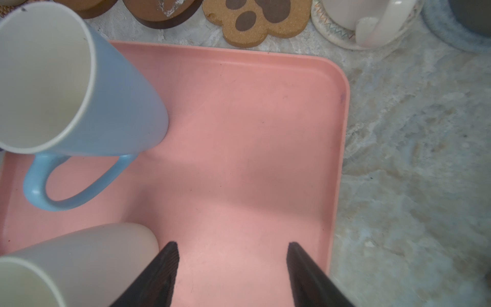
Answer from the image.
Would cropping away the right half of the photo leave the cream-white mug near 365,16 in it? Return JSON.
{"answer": "no"}
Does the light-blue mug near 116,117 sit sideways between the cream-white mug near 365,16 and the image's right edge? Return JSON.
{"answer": "no"}
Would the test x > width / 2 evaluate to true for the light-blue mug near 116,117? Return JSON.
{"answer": "no"}
